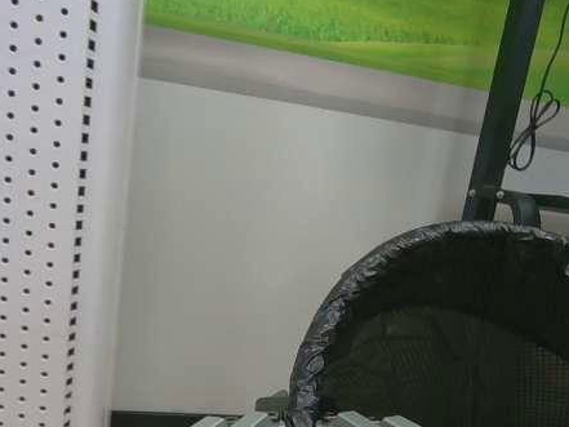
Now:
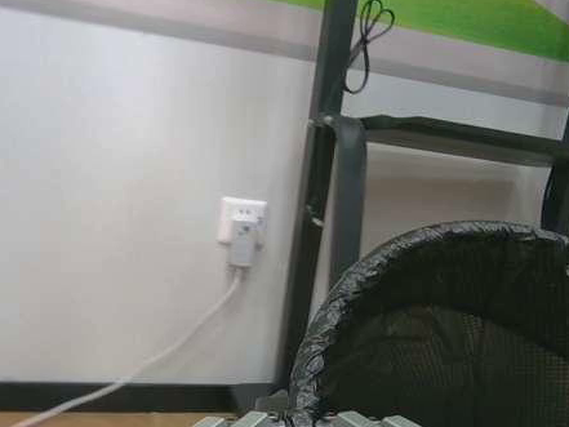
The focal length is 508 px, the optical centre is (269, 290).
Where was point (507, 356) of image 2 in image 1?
moved
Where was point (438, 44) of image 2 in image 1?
out of view
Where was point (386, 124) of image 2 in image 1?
[564, 203]
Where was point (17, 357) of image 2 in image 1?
[185, 394]
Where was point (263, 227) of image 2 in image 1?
hidden
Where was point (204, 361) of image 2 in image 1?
hidden
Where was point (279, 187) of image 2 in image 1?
hidden
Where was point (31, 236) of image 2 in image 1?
[209, 286]
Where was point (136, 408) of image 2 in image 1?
out of view
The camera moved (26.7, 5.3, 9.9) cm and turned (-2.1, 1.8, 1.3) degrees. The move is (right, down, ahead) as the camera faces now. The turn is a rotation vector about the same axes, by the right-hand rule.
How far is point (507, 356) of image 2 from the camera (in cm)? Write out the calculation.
Same point in image 1: it moved, so can't triangulate
Depth ≈ 25.9 cm
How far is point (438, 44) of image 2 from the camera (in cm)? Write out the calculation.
Same point in image 1: out of view, so can't triangulate
Depth ≈ 95.3 cm
